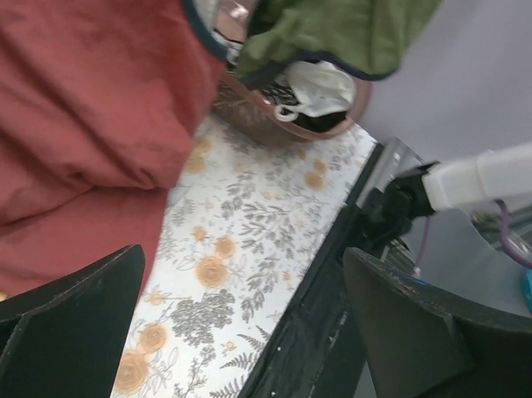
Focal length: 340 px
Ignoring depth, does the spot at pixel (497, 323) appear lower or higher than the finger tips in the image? Lower.
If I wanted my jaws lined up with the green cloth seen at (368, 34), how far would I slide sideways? 13 cm to the right.
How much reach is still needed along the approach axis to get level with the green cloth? 29 cm.
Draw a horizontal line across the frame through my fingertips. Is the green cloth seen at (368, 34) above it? Yes.
